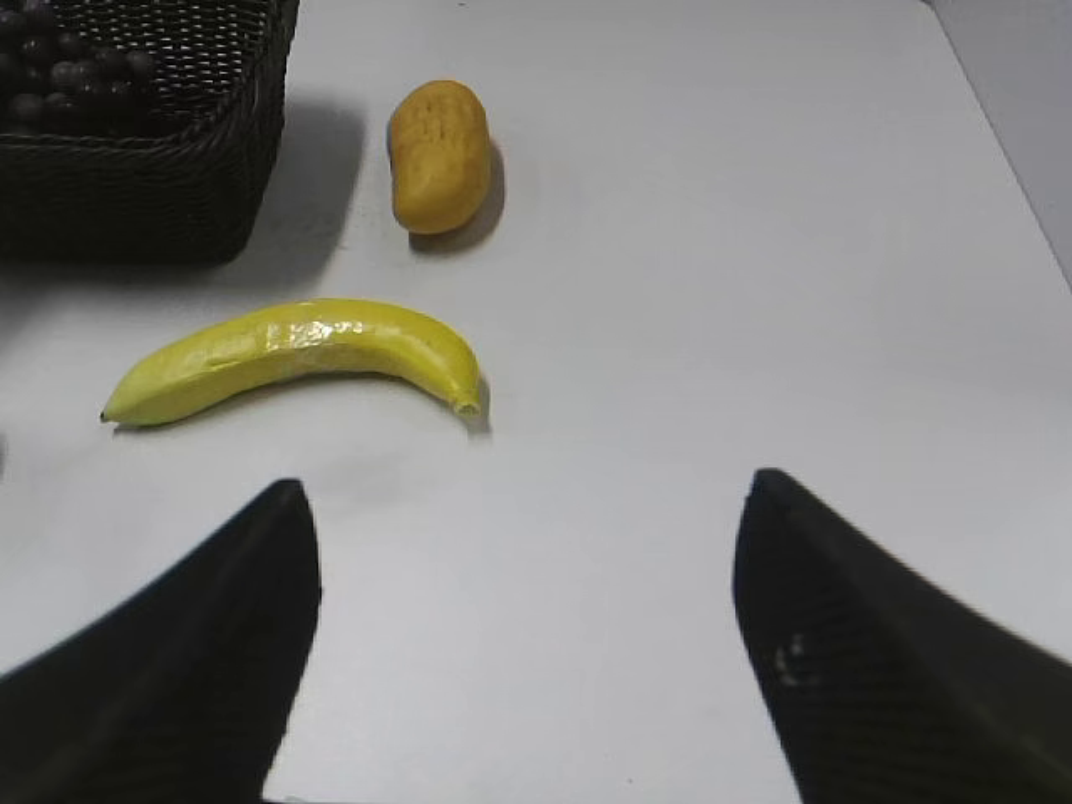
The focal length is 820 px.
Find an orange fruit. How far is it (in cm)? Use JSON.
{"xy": [441, 154], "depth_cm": 48.5}
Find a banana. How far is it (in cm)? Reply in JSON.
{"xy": [295, 359], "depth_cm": 41.9}
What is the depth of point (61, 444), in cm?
42.8
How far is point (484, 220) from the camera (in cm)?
52.2
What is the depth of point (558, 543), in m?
0.378
